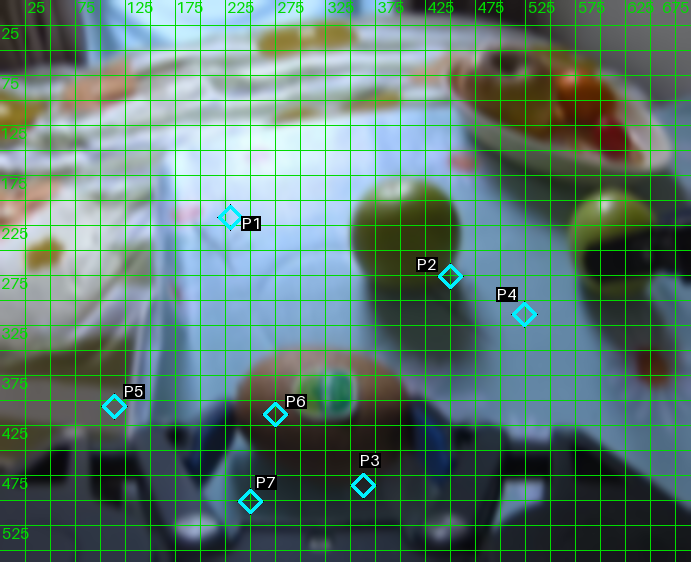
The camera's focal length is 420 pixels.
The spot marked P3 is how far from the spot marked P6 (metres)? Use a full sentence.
The distance separating the spot marked P6 and the spot marked P3 is roughly 0.050 metres.
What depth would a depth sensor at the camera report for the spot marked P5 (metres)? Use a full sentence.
The camera sees the spot marked P5 at a depth of 0.458 metres.
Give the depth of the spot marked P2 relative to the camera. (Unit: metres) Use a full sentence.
The spot marked P2 is at a depth of 0.213 metres.
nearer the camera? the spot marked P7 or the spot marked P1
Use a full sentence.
When the spot marked P7 and the spot marked P1 are compared by distance to the camera, the closer is the spot marked P7.
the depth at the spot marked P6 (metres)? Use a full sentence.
From the lens, the spot marked P6 is about 0.125 metres away.
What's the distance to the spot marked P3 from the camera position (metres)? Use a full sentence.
The spot marked P3 has a depth from the camera of 0.146 metres.
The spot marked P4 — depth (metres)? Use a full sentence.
The spot marked P4 appears at a camera distance of 0.195 metres.
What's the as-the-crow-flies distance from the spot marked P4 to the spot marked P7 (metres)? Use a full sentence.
The segment joining the spot marked P4 and the spot marked P7 has a length of 0.151 metres.
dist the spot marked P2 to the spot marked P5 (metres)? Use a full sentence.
The spot marked P2 and the spot marked P5 are 0.452 metres apart.
